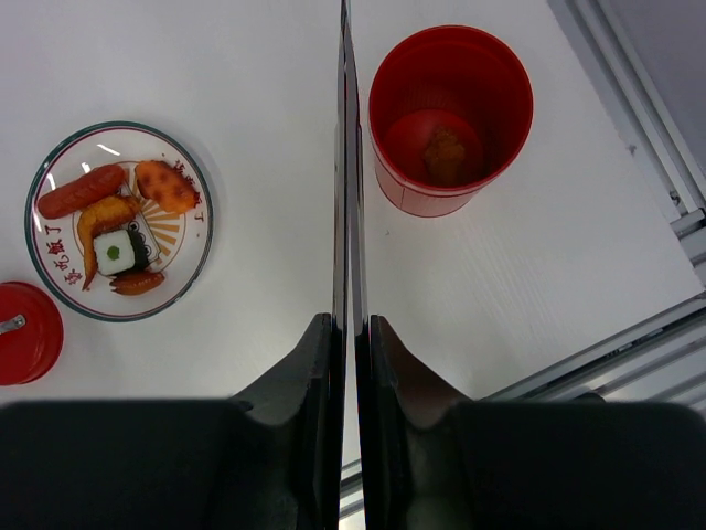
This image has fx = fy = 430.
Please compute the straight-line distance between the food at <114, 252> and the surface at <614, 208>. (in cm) 48.7
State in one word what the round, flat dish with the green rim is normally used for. Serving
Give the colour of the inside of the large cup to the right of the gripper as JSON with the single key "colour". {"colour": "red"}
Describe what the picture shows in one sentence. A gripper with long, thin jaws is held over a white table with a plate of food-like items on the left, a red cup with a brownish item inside on the right, and part of a round red object at the left edge.
